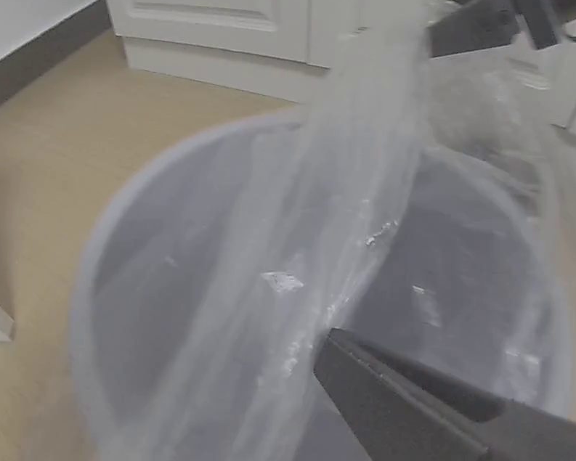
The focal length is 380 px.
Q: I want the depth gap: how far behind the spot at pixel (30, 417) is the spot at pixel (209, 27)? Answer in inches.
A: 9.9 inches
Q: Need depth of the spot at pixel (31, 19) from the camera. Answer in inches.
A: 23.8 inches
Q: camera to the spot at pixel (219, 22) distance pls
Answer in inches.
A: 21.7 inches
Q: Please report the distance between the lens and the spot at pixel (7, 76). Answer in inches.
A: 23.7 inches
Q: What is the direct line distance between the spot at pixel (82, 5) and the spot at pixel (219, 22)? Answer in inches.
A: 19.2 inches
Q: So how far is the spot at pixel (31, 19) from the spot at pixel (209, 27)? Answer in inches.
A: 17.8 inches
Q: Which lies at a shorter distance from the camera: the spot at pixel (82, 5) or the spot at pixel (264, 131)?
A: the spot at pixel (264, 131)
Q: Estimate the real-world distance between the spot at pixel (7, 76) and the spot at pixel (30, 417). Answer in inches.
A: 27.5 inches
